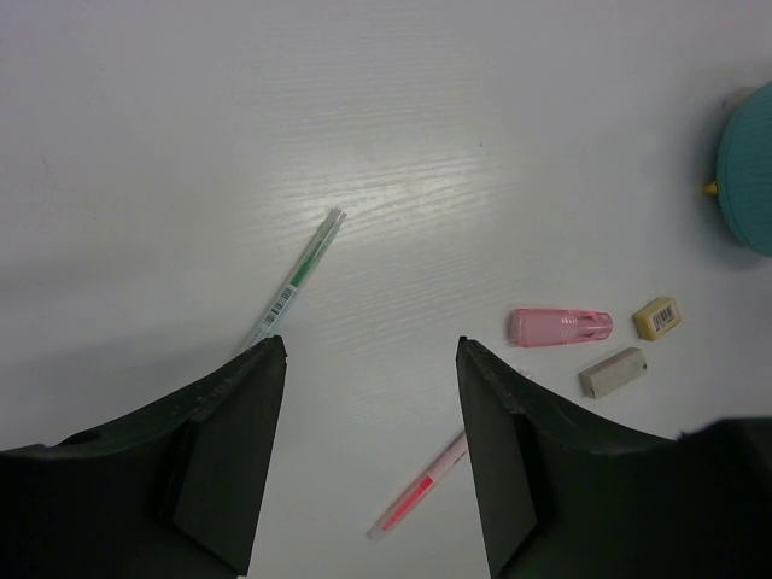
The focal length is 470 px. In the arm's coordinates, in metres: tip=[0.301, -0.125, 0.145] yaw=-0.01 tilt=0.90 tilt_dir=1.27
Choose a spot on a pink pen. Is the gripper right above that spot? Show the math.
Pink pen: at (456, 446)
Going straight down, the gripper lands at: (299, 317)
Error right in the image ≈ 0.106 m
Error up in the image ≈ -0.094 m
Image right, in the arm's axes = (cos(yaw), sin(yaw)) = (cos(-0.01), sin(-0.01)) = (1.000, -0.010)
Image up, in the arm's axes = (-sin(yaw), cos(yaw)) = (0.010, 1.000)
Move = error right * image right + error up * image up = 0.106 * (1.000, -0.010) + (-0.094) * (0.010, 1.000) = (0.105, -0.095) m
Goal = tip + move = (0.301, -0.125) + (0.105, -0.095) = (0.406, -0.220) m
Length of the move = sqrt(0.105^2 + (-0.095)^2) = 0.142 m
Lined up (within 0.02 m)? 0.142 >= 0.02, so no
